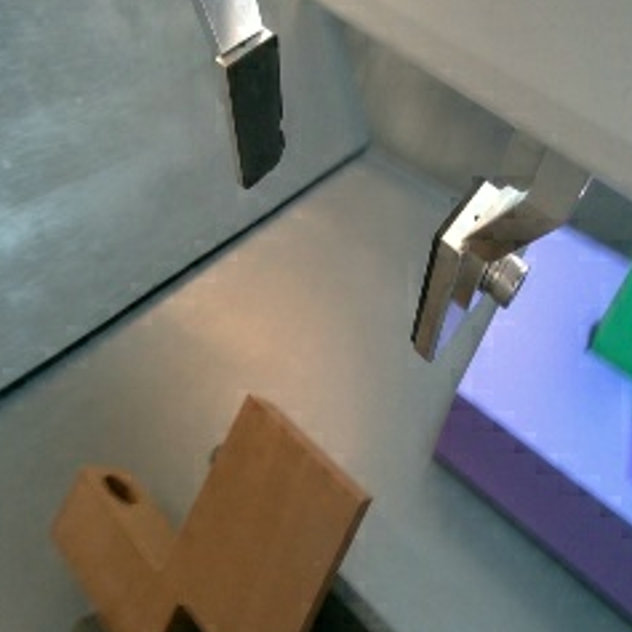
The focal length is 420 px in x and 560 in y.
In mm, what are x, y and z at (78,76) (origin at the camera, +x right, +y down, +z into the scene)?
(-189, -143, 329)

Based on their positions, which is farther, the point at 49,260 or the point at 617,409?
the point at 49,260

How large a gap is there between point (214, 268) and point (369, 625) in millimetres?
269

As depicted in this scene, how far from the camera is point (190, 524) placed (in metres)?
0.178

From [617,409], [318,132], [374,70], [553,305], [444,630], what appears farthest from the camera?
[374,70]

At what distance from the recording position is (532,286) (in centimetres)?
33.8

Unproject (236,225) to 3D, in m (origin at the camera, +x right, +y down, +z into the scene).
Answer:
(-0.077, -0.066, 0.403)

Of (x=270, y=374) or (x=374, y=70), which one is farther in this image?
(x=374, y=70)

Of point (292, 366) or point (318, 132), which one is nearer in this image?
point (292, 366)

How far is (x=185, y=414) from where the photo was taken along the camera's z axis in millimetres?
286

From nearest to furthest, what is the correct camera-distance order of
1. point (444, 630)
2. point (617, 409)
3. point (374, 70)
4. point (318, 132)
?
point (444, 630) < point (617, 409) < point (318, 132) < point (374, 70)

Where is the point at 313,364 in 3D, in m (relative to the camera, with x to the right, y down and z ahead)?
(-0.002, 0.029, 0.330)

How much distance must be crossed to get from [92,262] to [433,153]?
1.324 ft

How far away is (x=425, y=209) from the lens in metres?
0.499

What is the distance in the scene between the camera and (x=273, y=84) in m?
0.153

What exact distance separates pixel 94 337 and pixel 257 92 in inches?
9.12

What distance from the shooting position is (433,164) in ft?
1.743

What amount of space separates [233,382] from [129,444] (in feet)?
0.251

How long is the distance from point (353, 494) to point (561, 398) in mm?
180

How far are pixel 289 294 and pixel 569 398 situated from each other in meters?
0.223

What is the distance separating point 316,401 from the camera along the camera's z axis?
30.9cm

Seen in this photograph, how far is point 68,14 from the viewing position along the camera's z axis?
331 millimetres

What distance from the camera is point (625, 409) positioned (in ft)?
0.887
